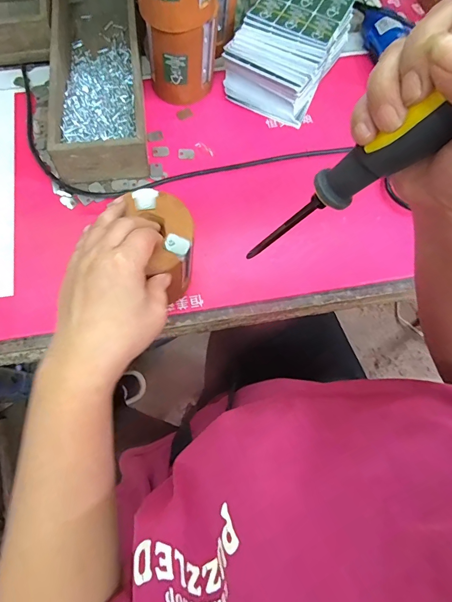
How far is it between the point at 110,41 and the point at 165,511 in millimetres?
552

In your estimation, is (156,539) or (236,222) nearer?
(156,539)

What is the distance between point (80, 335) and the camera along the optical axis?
0.731ft

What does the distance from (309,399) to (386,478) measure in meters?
0.080

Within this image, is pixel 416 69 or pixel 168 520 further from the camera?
pixel 168 520

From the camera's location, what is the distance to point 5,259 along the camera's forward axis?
38.1cm

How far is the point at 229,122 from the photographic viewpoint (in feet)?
1.522

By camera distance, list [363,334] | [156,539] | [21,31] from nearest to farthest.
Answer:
[156,539] → [21,31] → [363,334]

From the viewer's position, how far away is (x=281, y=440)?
247 mm

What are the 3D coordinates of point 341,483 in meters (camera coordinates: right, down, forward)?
(0.058, 0.094, 0.210)

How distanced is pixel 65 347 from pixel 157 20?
340 millimetres

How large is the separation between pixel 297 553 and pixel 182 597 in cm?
5.4

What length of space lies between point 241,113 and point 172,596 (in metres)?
0.476

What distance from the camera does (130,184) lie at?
1.369 feet

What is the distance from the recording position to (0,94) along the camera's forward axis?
43.8 centimetres

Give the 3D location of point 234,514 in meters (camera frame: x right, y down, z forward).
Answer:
(0.003, 0.108, 0.199)

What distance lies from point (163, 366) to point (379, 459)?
859 mm

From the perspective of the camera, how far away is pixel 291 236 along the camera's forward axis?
0.425 m

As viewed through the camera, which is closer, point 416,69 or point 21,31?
point 416,69

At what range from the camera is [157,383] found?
3.363 ft

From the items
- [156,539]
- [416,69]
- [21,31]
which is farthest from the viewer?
[21,31]

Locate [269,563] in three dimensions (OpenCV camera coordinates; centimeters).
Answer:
(1.7, 11.5, 17.7)

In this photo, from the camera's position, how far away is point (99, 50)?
46.5cm
